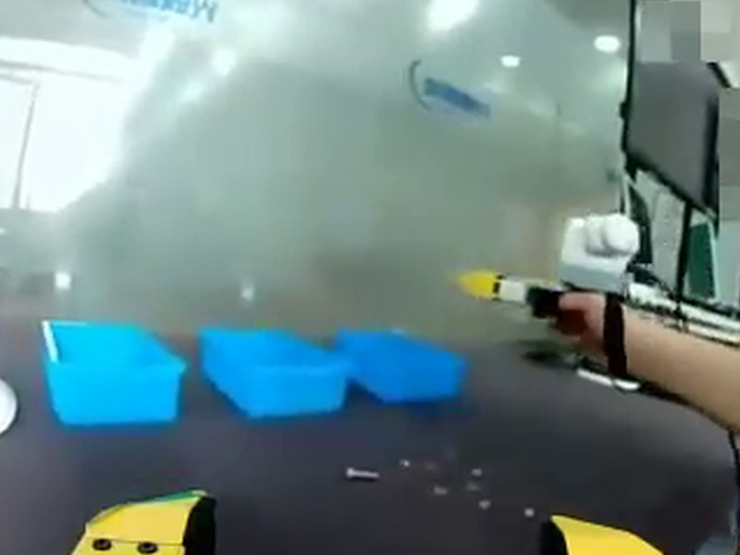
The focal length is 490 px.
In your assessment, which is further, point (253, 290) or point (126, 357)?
point (253, 290)

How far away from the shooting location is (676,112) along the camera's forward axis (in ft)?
2.924

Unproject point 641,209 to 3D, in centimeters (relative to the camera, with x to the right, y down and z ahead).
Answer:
(62.6, -16.5, 100.2)

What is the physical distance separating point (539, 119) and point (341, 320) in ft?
2.458

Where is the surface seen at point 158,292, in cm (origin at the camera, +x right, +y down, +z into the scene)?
(-33.0, 2.1, 71.4)

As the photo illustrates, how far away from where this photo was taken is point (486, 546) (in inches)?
10.58

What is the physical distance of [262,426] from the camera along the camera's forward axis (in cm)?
42.6

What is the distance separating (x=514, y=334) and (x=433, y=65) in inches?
27.71

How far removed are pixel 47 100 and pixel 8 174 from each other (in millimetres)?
120

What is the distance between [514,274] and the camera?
1.203 meters

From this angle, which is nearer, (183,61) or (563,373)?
(183,61)

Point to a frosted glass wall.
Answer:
(276,135)

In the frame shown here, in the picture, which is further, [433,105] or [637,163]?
[433,105]

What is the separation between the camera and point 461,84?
1.012 m

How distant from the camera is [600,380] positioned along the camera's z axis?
2.583 ft

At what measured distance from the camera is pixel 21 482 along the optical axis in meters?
0.239

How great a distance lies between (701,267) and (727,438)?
1.130m

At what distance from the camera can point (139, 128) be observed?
2.153 ft
